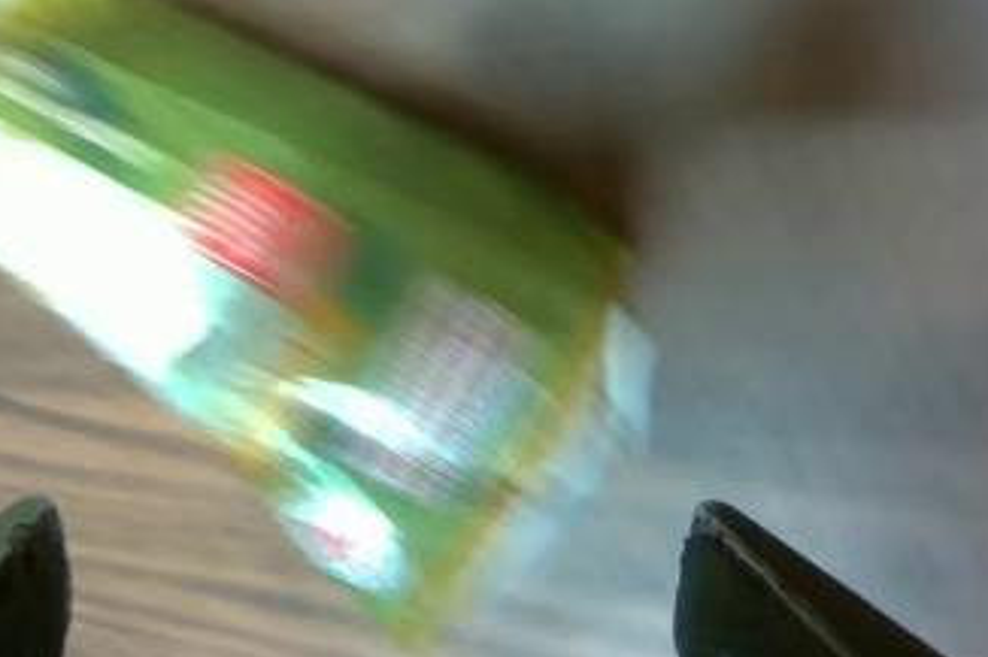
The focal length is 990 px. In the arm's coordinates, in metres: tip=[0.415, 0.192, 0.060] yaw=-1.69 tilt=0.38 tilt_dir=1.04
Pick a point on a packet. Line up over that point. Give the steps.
Packet: at (331, 280)
Where the gripper would land: (484, 355)
Error right in the picture ≈ -0.022 m
Error up in the picture ≈ 0.009 m
Picture right, in the arm's axes = (cos(yaw), sin(yaw)) = (cos(-1.69), sin(-1.69)) = (-0.119, -0.993)
Picture up, in the arm's axes = (-sin(yaw), cos(yaw)) = (0.993, -0.119)
Move = error right · picture right + error up · picture up = -0.022 · (-0.119, -0.993) + 0.009 · (0.993, -0.119) = (0.012, 0.021) m
New position = tip + move = (0.415, 0.192) + (0.012, 0.021) = (0.427, 0.213) m
Distance to move = √(0.012² + 0.021²) = 0.024 m
Lined up to begin with (within 0.02 m)? 0.024 ≥ 0.02, so no
